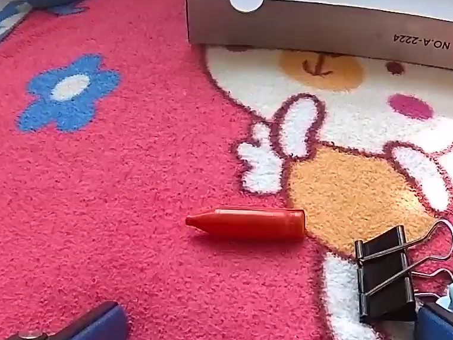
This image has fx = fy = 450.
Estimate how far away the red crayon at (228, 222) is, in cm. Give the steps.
Actual size ≈ 4.5 cm
Opposite edges: (185, 222), (304, 224)
Apparent size = √((304 - 185)² + (224 - 222)²) = 119 px
Distance from the camera = focal length × actual size / apparent size = 450 × 4.5 / 119 = 17.0 cm
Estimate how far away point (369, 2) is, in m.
0.329
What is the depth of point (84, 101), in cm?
23.1
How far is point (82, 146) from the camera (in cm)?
20.6
